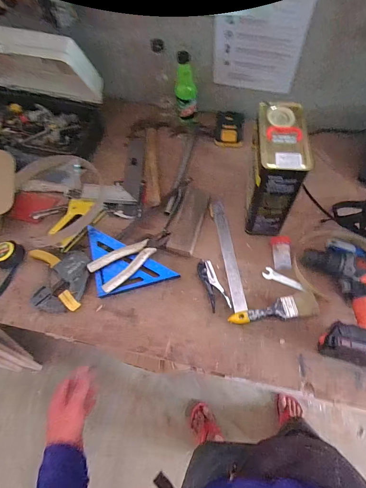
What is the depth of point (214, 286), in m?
0.649
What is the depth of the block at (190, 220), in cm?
71.8
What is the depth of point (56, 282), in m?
0.643
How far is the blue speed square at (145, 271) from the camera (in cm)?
66.7
